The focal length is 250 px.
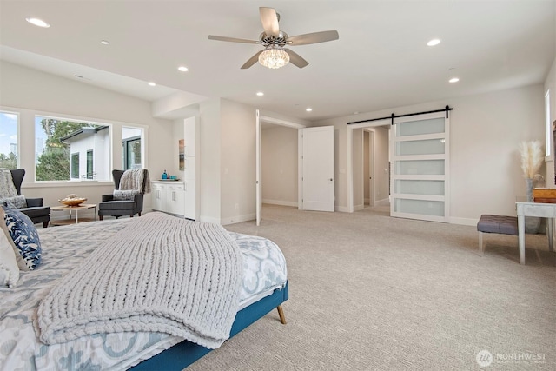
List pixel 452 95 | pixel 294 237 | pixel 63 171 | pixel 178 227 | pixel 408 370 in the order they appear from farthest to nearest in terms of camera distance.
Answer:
pixel 63 171
pixel 452 95
pixel 294 237
pixel 178 227
pixel 408 370

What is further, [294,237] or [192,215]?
[192,215]

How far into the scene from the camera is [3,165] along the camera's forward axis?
16.5ft

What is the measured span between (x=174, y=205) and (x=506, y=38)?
21.7ft

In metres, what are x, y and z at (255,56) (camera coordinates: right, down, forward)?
(-0.24, -1.38, 2.71)

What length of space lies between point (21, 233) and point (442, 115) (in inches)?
256

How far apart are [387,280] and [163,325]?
2.20 metres

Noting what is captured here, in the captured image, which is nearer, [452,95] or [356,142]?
[452,95]

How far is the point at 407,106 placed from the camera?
19.1ft

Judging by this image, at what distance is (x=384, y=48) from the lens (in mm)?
3096

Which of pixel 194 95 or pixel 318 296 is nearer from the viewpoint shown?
pixel 318 296

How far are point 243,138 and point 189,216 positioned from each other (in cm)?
217

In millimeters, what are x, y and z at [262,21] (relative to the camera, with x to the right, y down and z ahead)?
(-133, -1433, 2203)

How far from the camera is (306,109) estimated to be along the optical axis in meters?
6.18

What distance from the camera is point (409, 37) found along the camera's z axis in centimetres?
285

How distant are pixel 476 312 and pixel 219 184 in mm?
4390

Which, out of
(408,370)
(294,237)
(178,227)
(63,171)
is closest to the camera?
(408,370)

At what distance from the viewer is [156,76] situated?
157 inches

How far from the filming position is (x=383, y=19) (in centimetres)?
252

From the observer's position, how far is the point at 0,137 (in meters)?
5.00

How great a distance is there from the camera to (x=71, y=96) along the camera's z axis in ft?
18.8

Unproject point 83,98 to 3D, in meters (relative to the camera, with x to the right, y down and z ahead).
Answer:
(-4.51, -2.02, 5.87)

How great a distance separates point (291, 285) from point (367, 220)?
380 cm
